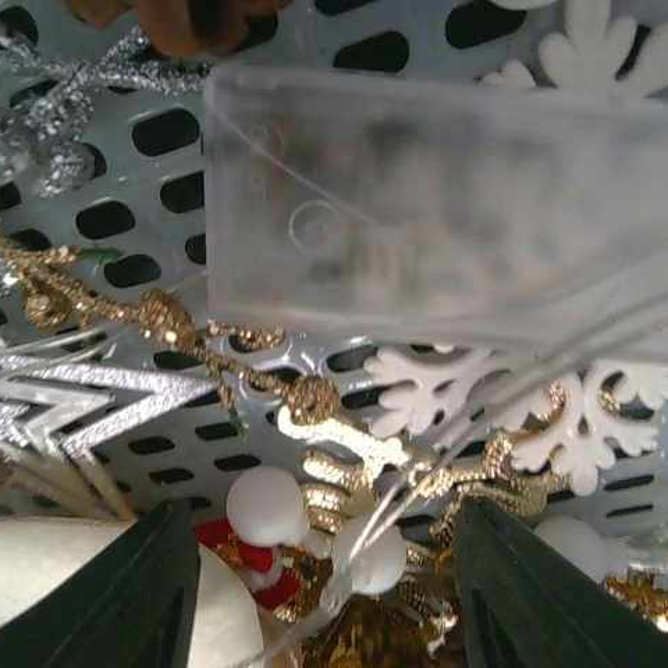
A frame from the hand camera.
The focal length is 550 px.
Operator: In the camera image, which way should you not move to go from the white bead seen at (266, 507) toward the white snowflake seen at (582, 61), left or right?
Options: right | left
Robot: left
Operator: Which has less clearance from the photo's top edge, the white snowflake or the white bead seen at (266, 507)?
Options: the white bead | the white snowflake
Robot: the white snowflake
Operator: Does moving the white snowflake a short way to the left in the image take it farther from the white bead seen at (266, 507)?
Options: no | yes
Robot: no
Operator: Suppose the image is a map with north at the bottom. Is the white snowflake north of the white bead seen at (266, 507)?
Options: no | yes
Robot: no
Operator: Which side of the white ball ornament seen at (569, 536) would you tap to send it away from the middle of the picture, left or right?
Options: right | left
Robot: left
